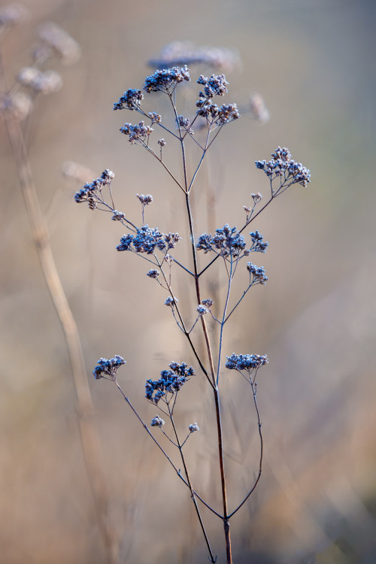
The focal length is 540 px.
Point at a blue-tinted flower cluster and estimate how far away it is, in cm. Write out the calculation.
Pixel: (231, 242)
Edge pixels: (198, 241), (268, 244)
Size in the image = sqrt((268 - 198)**2 + (244 - 241)**2) = 70 px
Real size ~ 3.5 cm
Depth = focal length * real size / size in the image = 540 * 3.5 / 70 = 27.0 cm
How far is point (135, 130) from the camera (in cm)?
27.4
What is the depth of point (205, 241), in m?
0.276
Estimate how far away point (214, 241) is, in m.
0.271
